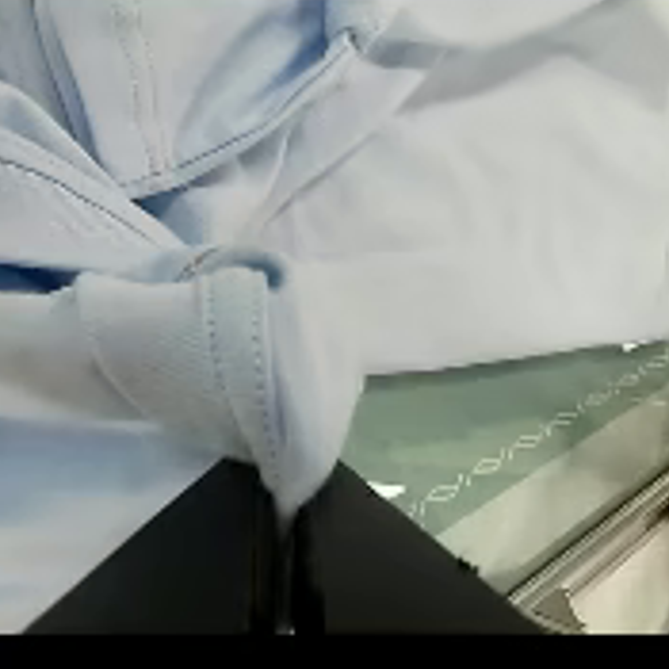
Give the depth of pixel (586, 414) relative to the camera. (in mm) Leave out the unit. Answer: 512
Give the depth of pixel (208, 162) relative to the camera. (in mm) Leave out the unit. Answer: 301
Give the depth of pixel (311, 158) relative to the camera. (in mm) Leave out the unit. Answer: 346
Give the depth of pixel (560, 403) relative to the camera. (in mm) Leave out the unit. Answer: 493
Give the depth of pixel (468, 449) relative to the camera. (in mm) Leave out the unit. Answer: 439
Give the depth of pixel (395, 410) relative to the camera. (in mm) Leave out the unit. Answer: 402
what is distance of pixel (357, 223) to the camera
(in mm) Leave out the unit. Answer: 364
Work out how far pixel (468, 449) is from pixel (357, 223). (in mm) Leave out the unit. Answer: 135
